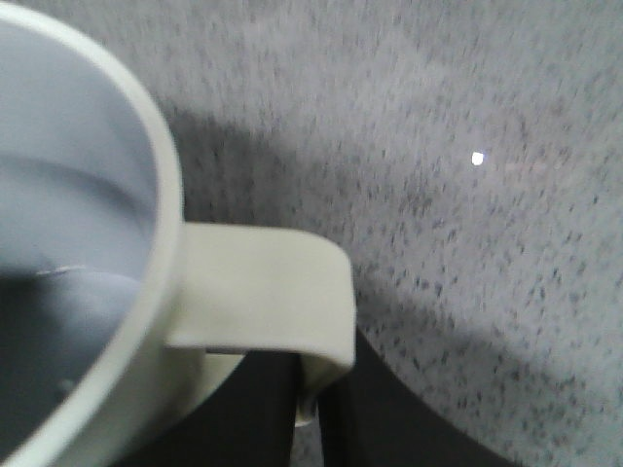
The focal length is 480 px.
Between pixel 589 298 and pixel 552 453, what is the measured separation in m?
0.06

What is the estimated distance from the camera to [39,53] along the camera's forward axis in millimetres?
102

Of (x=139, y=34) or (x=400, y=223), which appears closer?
(x=400, y=223)

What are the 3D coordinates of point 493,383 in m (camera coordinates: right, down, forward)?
(0.060, 0.053, 0.157)

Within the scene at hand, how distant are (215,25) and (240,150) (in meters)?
0.07

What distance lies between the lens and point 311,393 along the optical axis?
98 millimetres

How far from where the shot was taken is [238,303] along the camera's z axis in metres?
0.08

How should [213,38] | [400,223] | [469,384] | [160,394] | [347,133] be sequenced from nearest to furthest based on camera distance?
1. [160,394]
2. [469,384]
3. [400,223]
4. [347,133]
5. [213,38]

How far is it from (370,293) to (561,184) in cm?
9.5

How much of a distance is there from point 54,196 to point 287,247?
0.09 meters

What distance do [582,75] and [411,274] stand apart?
0.458 ft

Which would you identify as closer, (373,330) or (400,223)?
(373,330)

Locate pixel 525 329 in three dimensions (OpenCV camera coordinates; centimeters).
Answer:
(7.5, 3.7, 16.7)

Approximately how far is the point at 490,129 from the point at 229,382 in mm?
175

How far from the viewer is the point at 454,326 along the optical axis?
166mm

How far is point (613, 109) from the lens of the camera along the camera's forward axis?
220mm

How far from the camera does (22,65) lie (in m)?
0.10

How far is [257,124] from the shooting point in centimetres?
20.7

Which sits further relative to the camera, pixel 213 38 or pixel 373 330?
pixel 213 38

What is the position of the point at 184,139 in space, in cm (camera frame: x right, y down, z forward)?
(-5.2, -3.4, 20.1)

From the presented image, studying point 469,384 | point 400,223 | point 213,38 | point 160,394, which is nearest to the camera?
point 160,394

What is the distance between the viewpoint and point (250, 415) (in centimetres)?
6.8

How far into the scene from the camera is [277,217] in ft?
0.61
